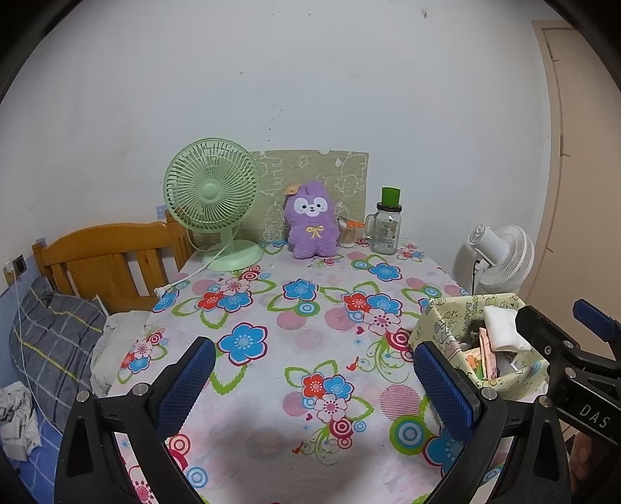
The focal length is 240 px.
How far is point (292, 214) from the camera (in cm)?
63.1
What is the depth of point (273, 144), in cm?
61.4
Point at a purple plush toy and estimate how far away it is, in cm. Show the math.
Position in the image: (311, 225)
Edge pixels: (288, 224), (334, 216)
Apparent size = sqrt((334 - 288)**2 + (224 - 216)**2) = 47 px
Real size ~ 12.8 cm
Depth = focal length * real size / apparent size = 240 * 12.8 / 47 = 65.4 cm
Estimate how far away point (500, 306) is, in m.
0.31
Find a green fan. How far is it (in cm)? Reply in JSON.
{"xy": [211, 194], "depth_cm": 43.8}
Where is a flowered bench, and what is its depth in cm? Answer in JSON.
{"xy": [294, 310], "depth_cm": 43.9}
